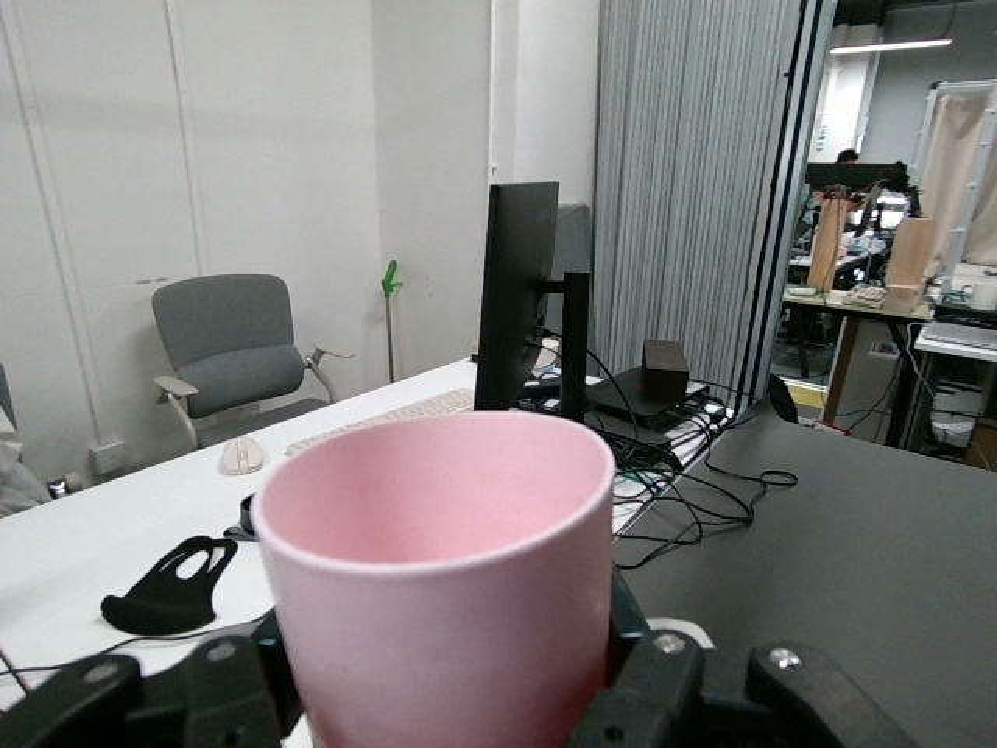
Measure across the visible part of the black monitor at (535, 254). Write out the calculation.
Physical span ≈ 30.6 cm
Edge pixels: (530, 374), (539, 182)
Apparent span = √((539 − 530)² + (374 − 182)²) = 192 px
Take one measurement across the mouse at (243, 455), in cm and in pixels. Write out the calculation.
Physical span ≈ 6.7 cm
Edge pixels: (221, 455), (262, 455)
Apparent span = 262 − 221 = 41 px
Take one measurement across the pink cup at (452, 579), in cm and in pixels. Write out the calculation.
Physical span ≈ 5.7 cm
Edge pixels: (270, 579), (609, 579)
Apparent span = 609 − 270 = 339 px
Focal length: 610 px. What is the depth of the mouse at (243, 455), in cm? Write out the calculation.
Depth = focal length × physical span ÷ apparent span = 610 × 6.7 ÷ 41 = 99.7 cm
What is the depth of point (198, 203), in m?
2.008
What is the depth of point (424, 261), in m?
2.541
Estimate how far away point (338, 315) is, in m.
2.567
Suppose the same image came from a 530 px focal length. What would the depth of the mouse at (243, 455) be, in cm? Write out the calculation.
Depth = focal length × physical span ÷ apparent span = 530 × 6.7 ÷ 41 = 86.6 cm
